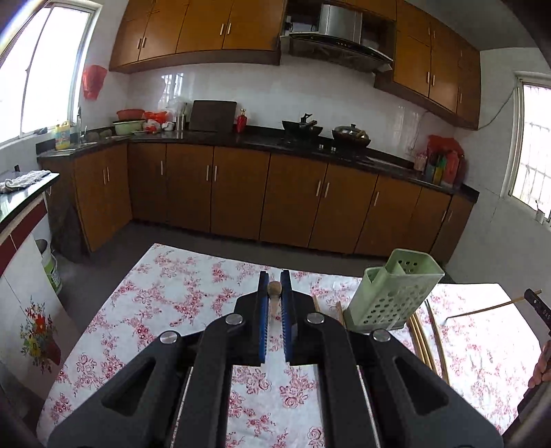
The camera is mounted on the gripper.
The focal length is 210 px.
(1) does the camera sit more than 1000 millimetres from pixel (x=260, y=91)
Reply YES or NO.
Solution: YES
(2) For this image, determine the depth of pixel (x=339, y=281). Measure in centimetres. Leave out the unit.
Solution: 42.3
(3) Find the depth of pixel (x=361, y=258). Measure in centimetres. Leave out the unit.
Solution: 164.5
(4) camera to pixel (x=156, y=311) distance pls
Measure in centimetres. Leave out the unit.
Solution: 28.1
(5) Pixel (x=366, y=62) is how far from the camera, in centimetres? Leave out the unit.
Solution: 120.0
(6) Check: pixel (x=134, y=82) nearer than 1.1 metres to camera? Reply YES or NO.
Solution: NO
